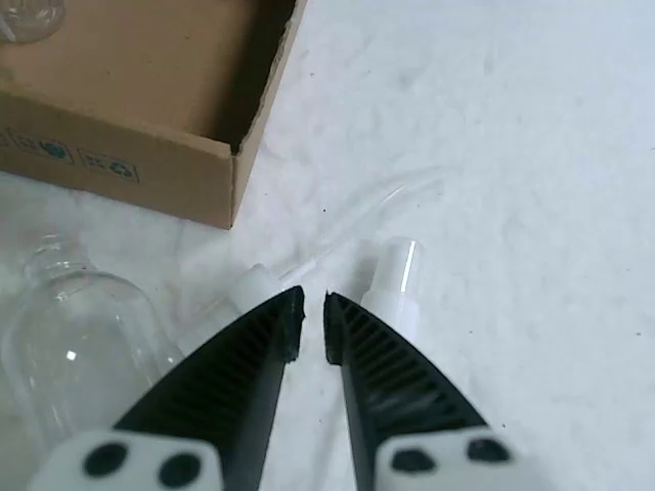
The surface at x=378, y=343 sits 11.2 centimeters from the camera.
The 3D distance between the surface at x=624, y=44 and the surface at x=378, y=343 comes to 31.2 centimeters.
The Euclidean distance from the surface at x=428, y=97 to the surface at x=482, y=43 measures 6.4 centimeters.
